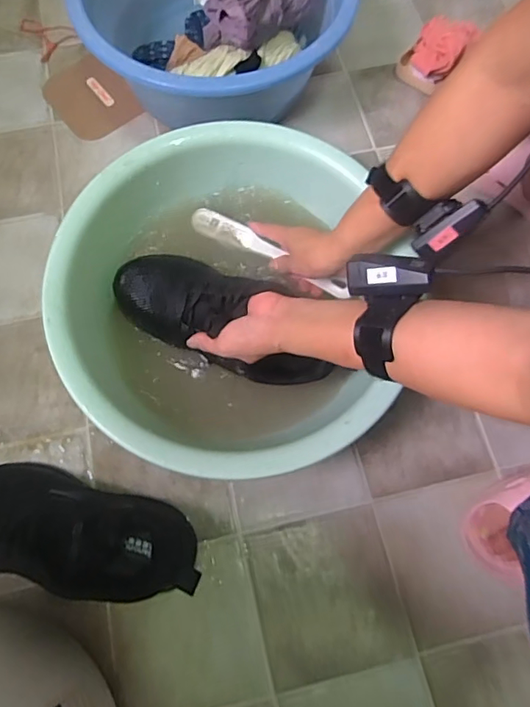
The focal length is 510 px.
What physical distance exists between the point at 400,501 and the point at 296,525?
0.122 meters

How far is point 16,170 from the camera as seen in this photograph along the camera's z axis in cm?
70.0

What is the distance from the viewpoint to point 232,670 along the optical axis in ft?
1.858

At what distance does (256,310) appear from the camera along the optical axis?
19.76 inches

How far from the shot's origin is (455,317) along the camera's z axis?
1.277ft

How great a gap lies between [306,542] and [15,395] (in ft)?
1.264

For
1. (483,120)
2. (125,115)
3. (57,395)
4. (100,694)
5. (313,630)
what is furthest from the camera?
(125,115)

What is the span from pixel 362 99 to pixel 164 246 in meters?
0.392

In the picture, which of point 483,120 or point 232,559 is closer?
point 483,120

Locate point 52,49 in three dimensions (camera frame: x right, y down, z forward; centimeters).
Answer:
(-34.3, -49.1, 75.1)

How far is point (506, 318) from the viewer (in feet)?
1.218

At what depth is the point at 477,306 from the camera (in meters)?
0.391

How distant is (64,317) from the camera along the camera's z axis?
0.510m

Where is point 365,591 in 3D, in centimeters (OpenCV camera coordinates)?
(10.6, 25.0, 58.3)

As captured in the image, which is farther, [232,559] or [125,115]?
[125,115]

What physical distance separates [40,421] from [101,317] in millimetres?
151

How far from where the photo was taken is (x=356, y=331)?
1.423 ft

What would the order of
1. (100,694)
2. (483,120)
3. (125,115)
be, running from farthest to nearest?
(125,115) > (100,694) > (483,120)

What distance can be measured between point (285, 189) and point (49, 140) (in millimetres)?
372

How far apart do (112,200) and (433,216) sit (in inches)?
13.65

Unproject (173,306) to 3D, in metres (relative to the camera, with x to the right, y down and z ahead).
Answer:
(-0.103, -0.055, 0.561)

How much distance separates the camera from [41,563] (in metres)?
0.498
